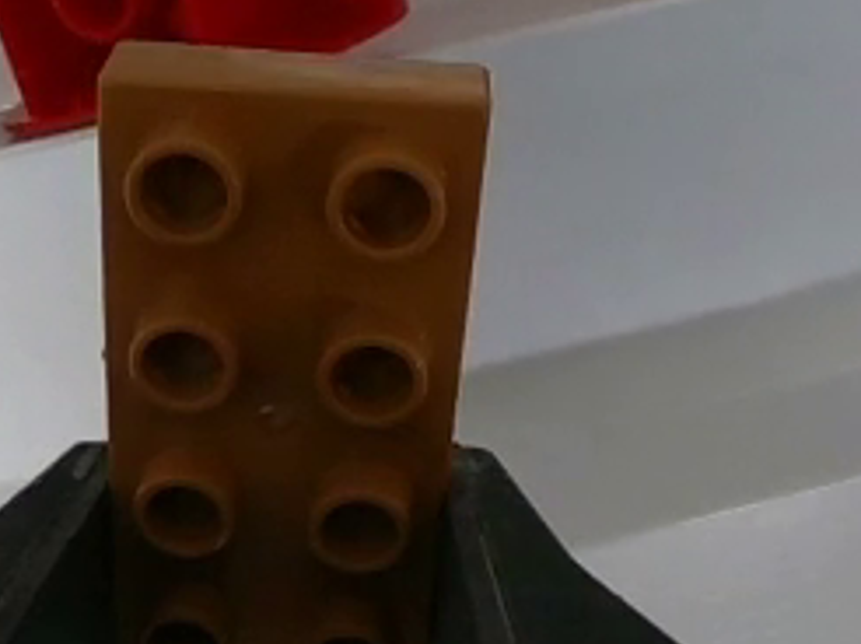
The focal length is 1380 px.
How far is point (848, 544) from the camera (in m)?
0.264
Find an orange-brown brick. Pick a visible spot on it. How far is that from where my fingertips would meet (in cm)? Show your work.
Where the fingertips would meet: pixel (255, 478), depth: about 14.9 cm
Orange-brown brick: pixel (285, 365), depth: about 12.2 cm
Forward = object depth - fingertip depth = 12.2 - 14.9 = -2.7 cm
Right of the fingertips: about 0.4 cm
Down from the fingertips: about -1.3 cm
Total distance = sqrt(forward^2 + right^2 + down^2) = sqrt((-2.7)^2 + 0.4^2 + (-1.3)^2) = 3.0 cm
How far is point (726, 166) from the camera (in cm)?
23.3
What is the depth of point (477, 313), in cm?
23.7
